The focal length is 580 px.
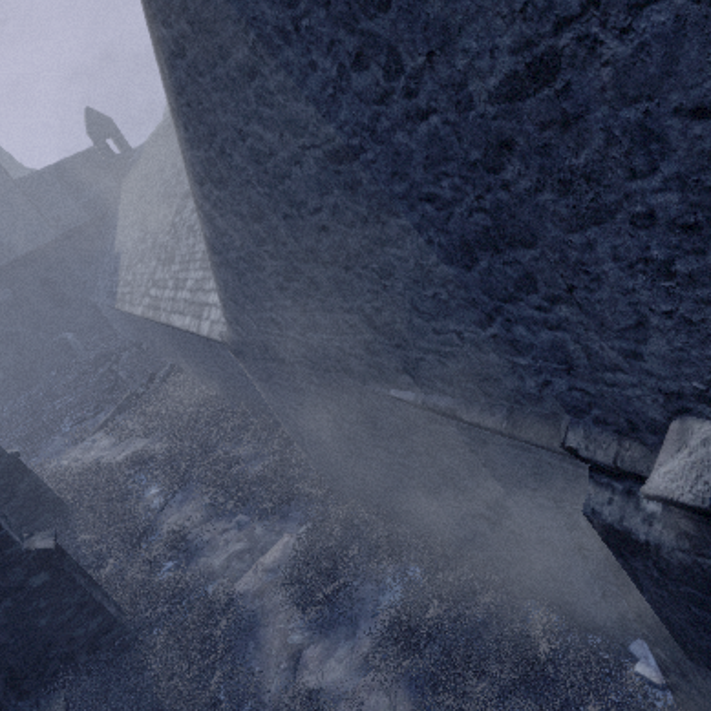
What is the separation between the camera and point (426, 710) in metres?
6.10

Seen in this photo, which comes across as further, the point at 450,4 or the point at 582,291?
the point at 582,291

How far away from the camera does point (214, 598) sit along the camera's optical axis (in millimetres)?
9357

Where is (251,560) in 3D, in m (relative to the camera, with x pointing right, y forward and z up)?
(-1.57, 10.06, -3.22)

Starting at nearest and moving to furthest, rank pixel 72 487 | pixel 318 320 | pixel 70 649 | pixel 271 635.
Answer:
1. pixel 318 320
2. pixel 271 635
3. pixel 70 649
4. pixel 72 487

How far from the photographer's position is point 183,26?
14.6 ft

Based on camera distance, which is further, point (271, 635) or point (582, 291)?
point (271, 635)

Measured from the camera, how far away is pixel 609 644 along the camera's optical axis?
5230mm

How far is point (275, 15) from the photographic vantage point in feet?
11.5

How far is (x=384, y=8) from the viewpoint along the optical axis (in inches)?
108

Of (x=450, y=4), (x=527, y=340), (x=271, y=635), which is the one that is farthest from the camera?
(x=271, y=635)

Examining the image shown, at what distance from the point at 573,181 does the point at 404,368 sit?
2957 millimetres

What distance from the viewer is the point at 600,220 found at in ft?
7.92

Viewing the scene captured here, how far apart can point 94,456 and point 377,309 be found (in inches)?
676

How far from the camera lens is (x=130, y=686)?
8713mm

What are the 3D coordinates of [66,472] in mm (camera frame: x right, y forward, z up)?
(-8151, 18712, -3249)

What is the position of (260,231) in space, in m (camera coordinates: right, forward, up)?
(-0.88, 5.75, 1.22)

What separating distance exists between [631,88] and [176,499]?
1320 centimetres

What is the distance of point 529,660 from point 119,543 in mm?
9289

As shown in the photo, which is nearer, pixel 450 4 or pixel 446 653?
pixel 450 4

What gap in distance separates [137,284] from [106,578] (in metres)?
13.6

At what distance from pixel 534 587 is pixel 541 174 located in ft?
16.0

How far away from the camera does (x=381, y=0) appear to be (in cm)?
274
